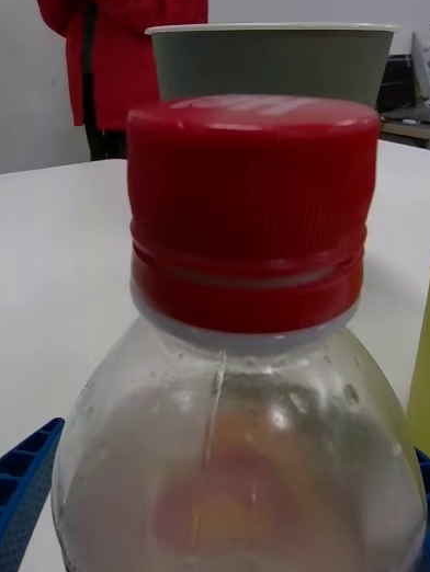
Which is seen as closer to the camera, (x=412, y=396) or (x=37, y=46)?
(x=412, y=396)

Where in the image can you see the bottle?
(242, 390)

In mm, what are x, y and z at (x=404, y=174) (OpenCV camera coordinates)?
(346, -204, 802)

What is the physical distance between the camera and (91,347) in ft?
1.146

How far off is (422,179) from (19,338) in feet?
2.339

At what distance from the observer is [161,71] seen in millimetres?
338

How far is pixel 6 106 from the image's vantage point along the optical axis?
151.3cm

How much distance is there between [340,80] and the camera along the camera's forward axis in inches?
12.12

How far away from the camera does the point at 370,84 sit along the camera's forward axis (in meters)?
0.334

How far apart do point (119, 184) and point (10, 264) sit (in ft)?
1.114

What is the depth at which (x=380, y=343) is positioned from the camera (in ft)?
1.188

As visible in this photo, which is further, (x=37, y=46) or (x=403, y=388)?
(x=37, y=46)

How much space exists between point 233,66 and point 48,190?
0.535m

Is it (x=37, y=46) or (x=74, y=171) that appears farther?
(x=37, y=46)

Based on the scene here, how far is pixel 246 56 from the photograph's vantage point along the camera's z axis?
0.290 meters

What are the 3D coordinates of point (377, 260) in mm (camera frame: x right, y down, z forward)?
(186, -29, 499)

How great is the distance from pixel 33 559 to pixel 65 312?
0.234m

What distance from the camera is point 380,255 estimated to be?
510 mm
